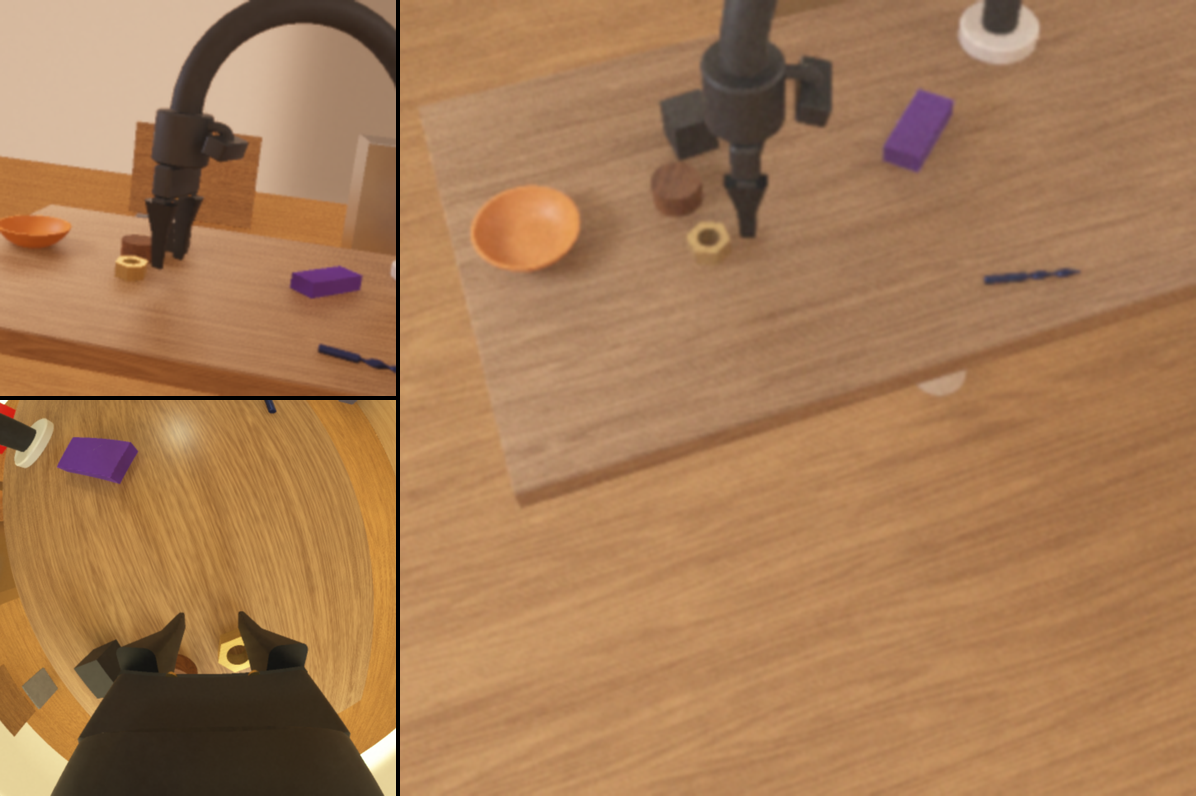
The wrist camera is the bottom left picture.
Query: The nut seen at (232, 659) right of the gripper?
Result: Yep
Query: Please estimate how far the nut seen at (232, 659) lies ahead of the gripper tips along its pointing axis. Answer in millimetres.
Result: 11 mm
